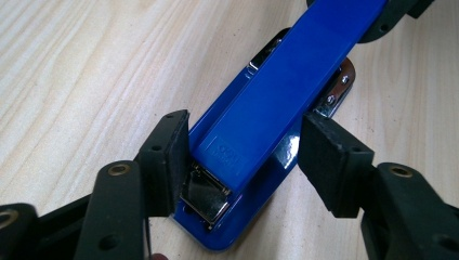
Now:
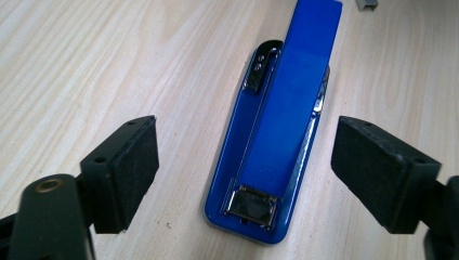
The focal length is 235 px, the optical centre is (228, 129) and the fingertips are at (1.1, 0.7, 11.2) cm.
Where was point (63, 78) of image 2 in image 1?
[14, 52]
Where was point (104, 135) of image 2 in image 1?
[67, 119]
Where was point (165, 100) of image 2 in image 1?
[142, 76]
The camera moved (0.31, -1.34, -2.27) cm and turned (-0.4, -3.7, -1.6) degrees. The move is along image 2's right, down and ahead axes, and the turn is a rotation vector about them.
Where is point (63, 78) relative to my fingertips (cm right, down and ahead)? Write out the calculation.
Same point in image 1: (14, 52)
Lens distortion: small
Corrected for the turn = (14, 52) rotated by (0.4, 3.7, 1.6) degrees = (42, 49)
Parallax in y = 49 − 78 = -29 px
Pixels from centre = 49 − 129 = -80 px
Depth = (focal length × move down − pixels from centre × move ahead) ÷ parallax = (235 × (-1.34) − (-80) × (-2.27)) ÷ (-29) = (-314.9 − 181.6) ÷ (-29) = -496.5 ÷ (-29) = 17.1 cm
Right of the camera = (x − centre x) × depth ÷ focal length = (63 − 228) × 17.1 ÷ 235 = -12.0 cm
Down from the camera = (y − centre y) × depth ÷ focal length = (78 − 129) × 17.1 ÷ 235 = -3.7 cm
Offset = (right, down, depth) − fingertips = (-12.0, -3.7, 17.1) − (1.1, 0.7, 11.2) = (-13.1, -4.4, 5.9) cm
Between the fingers? no
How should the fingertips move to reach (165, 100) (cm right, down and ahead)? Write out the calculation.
Same point in image 1: (142, 76)
Lens distortion: small
Corrected for the turn = (142, 76) rotated by (0.4, 3.7, 1.6) degrees = (160, 73)
Parallax in y = 73 − 100 = -27 px
Pixels from centre = 73 − 129 = -56 px
Depth = (focal length × move down − pixels from centre × move ahead) ÷ parallax = (235 × (-1.34) − (-56) × (-2.27)) ÷ (-27) = (-314.9 − 127.12) ÷ (-27) = -442.02 ÷ (-27) = 16.4 cm
Right of the camera = (x − centre x) × depth ÷ focal length = (165 − 228) × 16.4 ÷ 235 = -4.4 cm
Down from the camera = (y − centre y) × depth ÷ focal length = (100 − 129) × 16.4 ÷ 235 = -2.0 cm
Offset = (right, down, depth) − fingertips = (-4.4, -2.0, 16.4) − (1.1, 0.7, 11.2) = (-5.5, -2.7, 5.2) cm
Between the fingers? no
